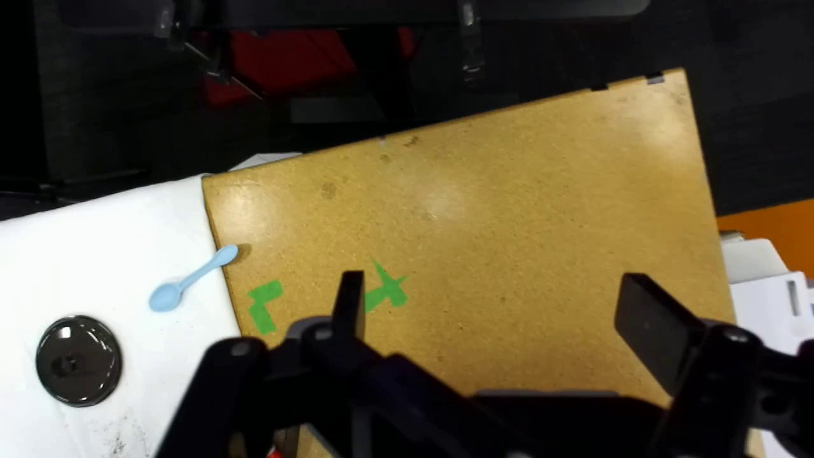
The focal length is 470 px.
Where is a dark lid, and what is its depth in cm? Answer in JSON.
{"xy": [79, 360], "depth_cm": 60.3}
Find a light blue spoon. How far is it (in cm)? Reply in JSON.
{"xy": [191, 280], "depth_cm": 59.1}
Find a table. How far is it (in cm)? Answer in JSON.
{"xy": [509, 191], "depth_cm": 55.3}
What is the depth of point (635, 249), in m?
0.542
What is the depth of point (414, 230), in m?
0.567
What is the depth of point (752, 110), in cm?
119.3
